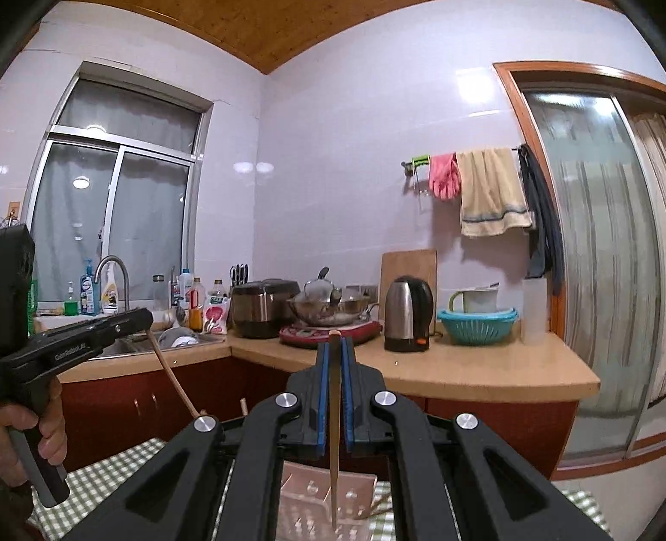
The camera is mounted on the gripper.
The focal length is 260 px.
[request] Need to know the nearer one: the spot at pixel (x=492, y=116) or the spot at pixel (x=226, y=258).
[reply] the spot at pixel (x=492, y=116)
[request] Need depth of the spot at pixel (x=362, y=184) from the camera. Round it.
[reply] 128 cm
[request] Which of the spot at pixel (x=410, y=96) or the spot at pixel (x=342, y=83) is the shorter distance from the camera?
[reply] the spot at pixel (x=410, y=96)
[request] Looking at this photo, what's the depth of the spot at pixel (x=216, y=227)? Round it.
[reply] 151 cm
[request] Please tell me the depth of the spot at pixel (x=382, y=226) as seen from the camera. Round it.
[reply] 121 cm
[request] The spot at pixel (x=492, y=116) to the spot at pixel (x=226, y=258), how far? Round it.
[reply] 168 cm
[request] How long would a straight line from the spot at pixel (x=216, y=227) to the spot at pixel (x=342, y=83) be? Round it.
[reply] 122 cm
